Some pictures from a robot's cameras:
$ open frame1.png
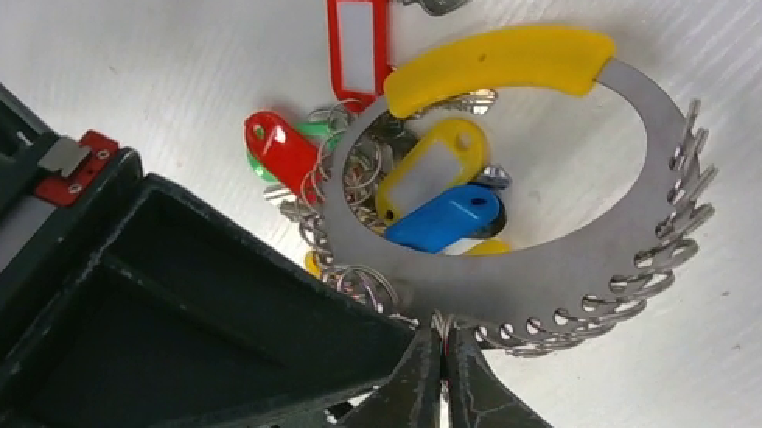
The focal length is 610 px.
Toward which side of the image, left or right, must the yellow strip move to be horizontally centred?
Left.
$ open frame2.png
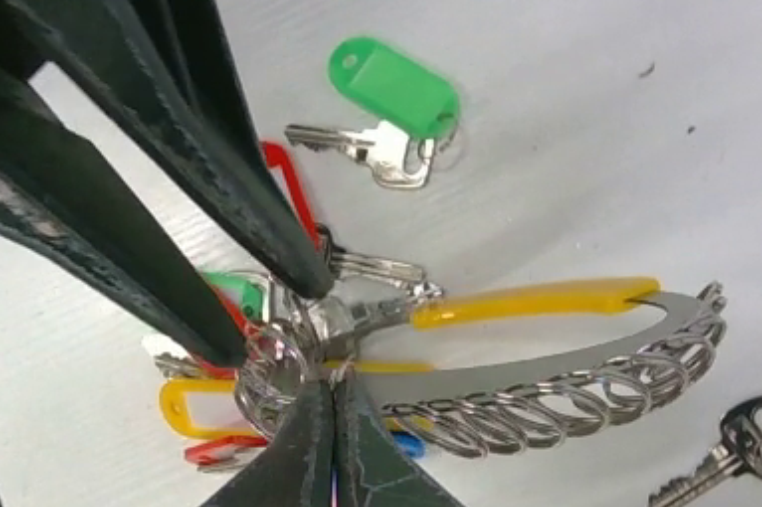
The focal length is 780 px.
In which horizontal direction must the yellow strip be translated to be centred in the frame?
Left.
